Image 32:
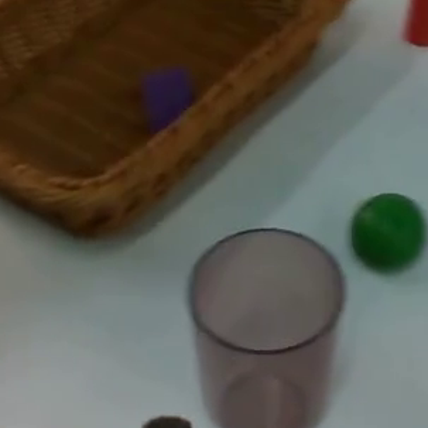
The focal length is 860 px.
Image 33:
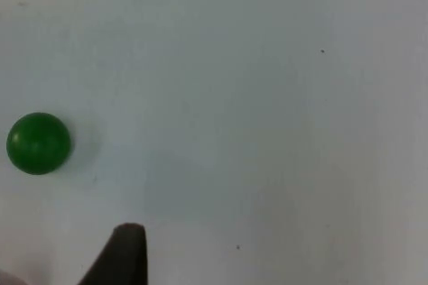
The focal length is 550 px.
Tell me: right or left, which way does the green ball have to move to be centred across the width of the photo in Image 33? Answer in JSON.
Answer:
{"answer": "right"}
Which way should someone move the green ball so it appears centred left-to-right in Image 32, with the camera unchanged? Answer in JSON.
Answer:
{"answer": "left"}
